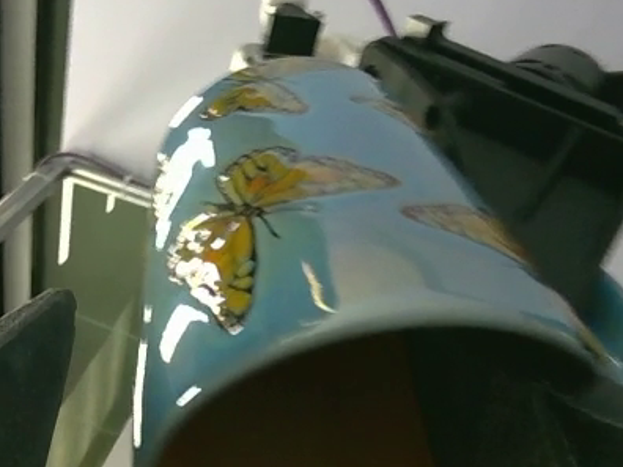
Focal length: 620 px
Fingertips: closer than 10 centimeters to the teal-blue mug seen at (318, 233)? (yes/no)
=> yes
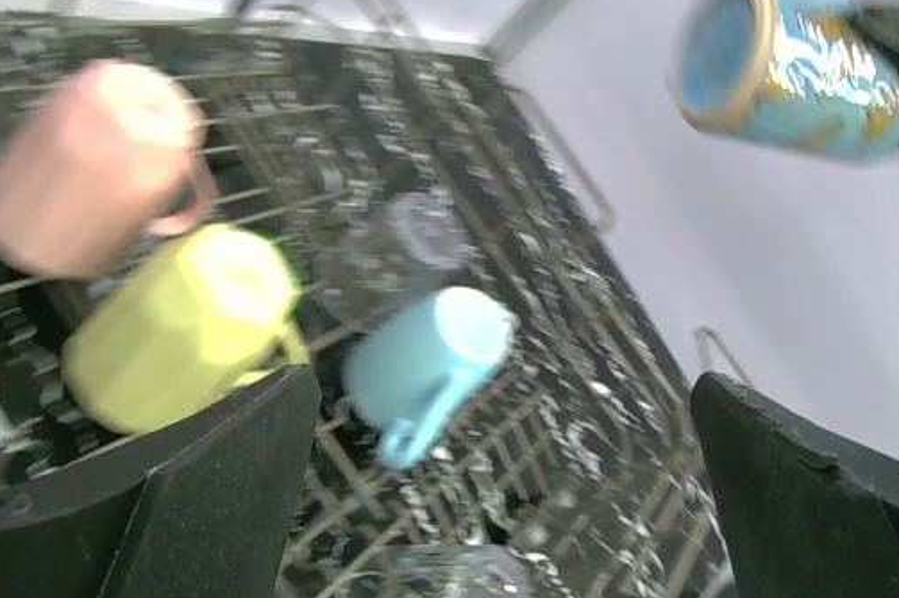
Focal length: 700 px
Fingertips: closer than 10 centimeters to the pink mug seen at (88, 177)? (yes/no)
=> no
